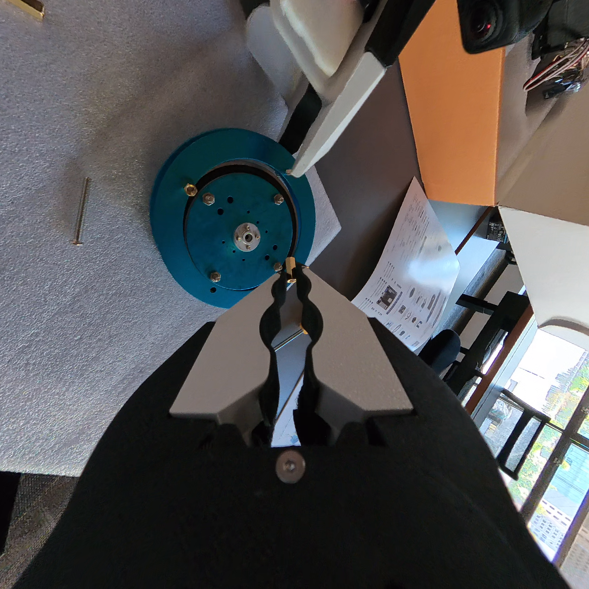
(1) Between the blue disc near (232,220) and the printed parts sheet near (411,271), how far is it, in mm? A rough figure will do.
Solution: Just about 295 mm.
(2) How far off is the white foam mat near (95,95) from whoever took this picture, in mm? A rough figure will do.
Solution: 124 mm or so.
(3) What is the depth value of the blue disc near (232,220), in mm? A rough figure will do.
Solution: The camera is 165 mm from the blue disc near (232,220).
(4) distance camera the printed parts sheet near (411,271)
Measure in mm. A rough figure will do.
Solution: Maybe 367 mm.
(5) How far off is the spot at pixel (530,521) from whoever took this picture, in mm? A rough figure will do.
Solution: I'd say 2153 mm.
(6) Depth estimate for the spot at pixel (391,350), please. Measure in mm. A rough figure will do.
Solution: Maybe 82 mm.
